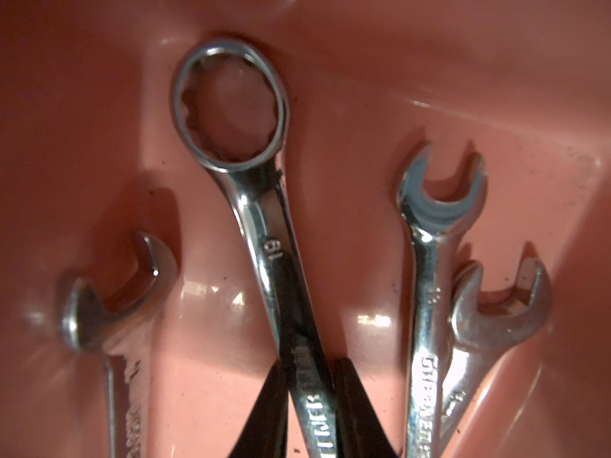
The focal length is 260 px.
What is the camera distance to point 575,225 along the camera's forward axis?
78 mm

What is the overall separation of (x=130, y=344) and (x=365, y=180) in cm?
8.2

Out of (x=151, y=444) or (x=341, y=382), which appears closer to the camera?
(x=341, y=382)

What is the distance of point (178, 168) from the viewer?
0.243ft

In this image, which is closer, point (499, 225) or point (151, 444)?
point (499, 225)

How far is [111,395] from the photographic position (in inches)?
3.13

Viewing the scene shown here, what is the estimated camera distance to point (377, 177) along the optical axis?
0.074 m

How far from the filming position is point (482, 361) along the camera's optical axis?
0.089m

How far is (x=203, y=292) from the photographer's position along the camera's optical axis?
8.7cm

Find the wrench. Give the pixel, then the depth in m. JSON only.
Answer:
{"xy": [277, 254], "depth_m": 0.072}

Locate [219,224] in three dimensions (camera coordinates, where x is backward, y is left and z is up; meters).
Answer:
(-0.079, 0.026, 0.001)

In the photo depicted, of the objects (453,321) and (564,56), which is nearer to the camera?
(564,56)

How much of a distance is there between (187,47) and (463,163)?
0.261 ft

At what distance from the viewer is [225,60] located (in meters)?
0.064

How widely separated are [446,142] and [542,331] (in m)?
0.071

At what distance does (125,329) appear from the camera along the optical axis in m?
0.072

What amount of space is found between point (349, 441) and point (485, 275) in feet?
0.207

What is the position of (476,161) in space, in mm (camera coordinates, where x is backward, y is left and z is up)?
(-71, -48, 18)
